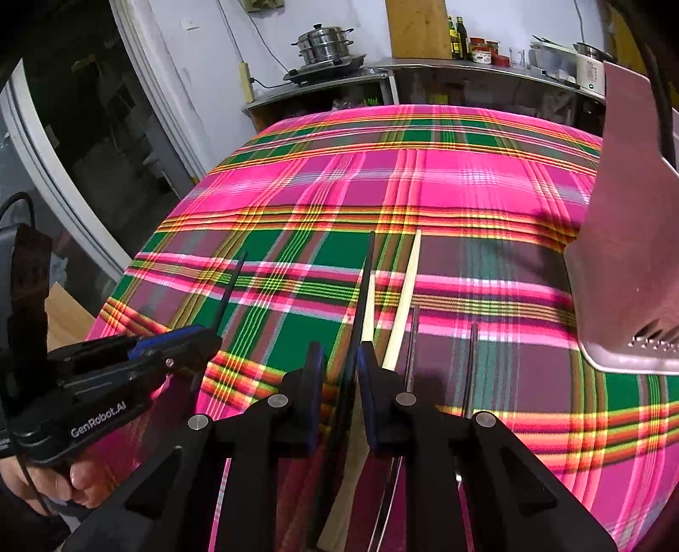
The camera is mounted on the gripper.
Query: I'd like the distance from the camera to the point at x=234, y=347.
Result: About 157 millimeters.
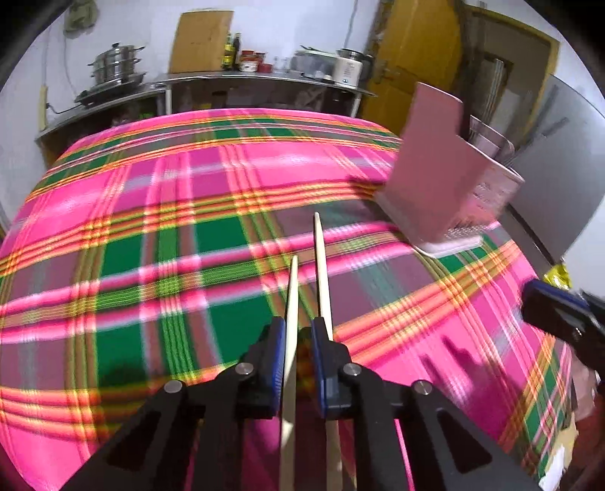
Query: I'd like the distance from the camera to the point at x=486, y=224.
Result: About 211 millimeters.
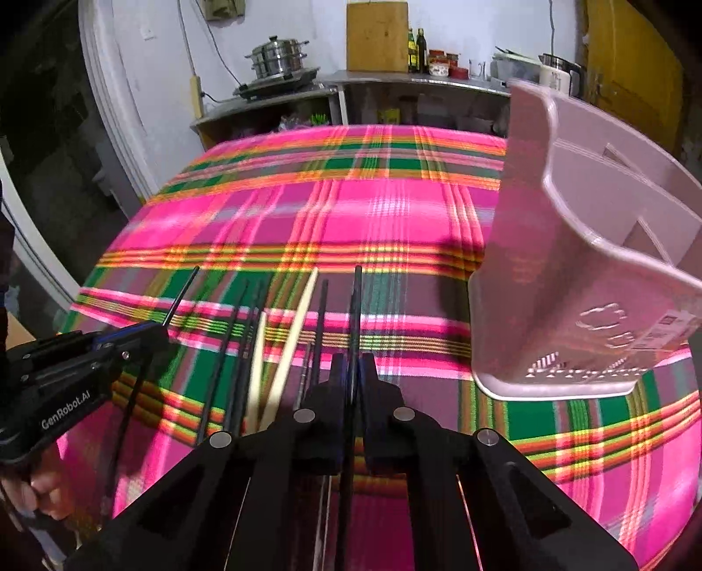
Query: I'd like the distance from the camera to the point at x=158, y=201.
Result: About 341 millimeters.
